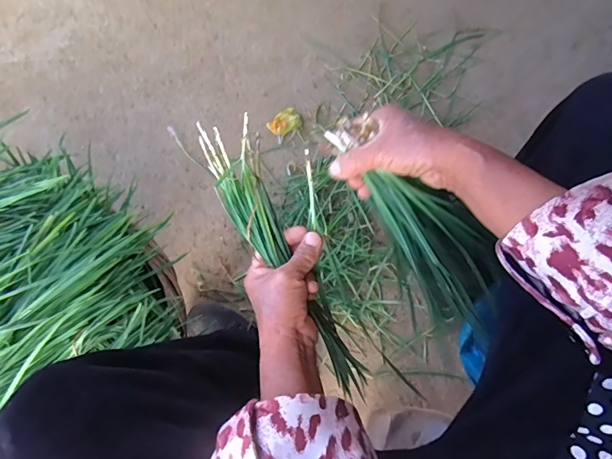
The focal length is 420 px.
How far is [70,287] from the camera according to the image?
530 mm

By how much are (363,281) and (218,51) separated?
59.9cm

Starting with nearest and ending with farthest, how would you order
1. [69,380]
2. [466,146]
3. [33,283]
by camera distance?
[69,380]
[466,146]
[33,283]

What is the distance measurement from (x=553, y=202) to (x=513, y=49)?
77.0cm

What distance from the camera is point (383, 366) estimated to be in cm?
73.0

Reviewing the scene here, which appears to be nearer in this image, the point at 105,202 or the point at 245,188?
the point at 245,188

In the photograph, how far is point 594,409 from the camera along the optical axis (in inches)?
13.37

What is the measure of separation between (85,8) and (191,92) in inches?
13.33

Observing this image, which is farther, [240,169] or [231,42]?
[231,42]

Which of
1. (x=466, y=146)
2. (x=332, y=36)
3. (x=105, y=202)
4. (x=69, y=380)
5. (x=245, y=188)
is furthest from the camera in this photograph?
(x=332, y=36)

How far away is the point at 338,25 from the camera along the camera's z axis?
0.967 m

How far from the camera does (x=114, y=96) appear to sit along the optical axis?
919mm

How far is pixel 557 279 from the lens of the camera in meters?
0.315

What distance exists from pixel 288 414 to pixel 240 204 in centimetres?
20.5

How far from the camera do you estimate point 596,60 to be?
37.00 inches

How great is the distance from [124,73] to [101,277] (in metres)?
0.576

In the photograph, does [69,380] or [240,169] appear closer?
[69,380]

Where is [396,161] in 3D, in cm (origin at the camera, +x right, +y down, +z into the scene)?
(8.1, -6.0, 37.5)

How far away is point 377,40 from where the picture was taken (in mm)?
955

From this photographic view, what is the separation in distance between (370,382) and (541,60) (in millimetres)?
784

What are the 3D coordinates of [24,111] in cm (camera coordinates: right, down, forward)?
(-61.3, -25.6, 91.5)

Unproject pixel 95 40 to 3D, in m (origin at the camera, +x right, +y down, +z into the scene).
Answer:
(-0.480, -0.432, 0.960)

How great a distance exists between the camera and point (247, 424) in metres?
0.315
